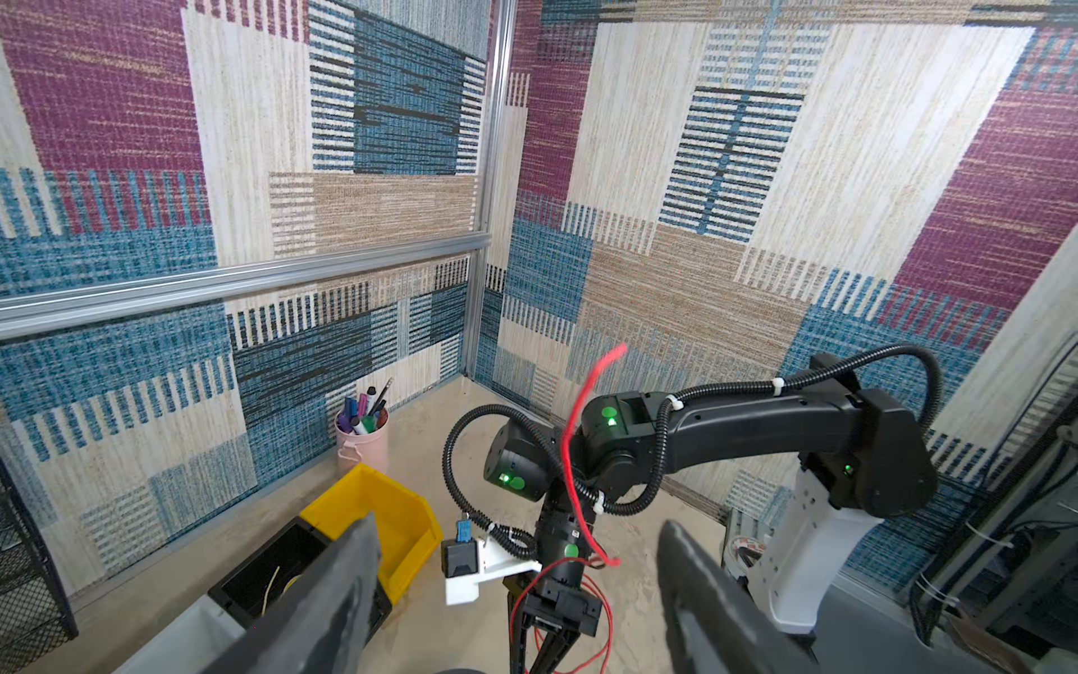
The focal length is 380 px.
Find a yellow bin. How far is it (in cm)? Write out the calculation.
Pixel: (365, 492)
Opposite edges: (336, 483), (422, 564)
Size in the image = √((422 - 336)² + (564 - 483)²) = 118 px
Physical size ≈ 18.6 cm
Distance from the camera = focal length × physical size / size in the image = 380 × 18.6 / 118 = 59.9 cm
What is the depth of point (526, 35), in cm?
77.3
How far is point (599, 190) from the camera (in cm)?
77.7
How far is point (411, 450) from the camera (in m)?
0.810
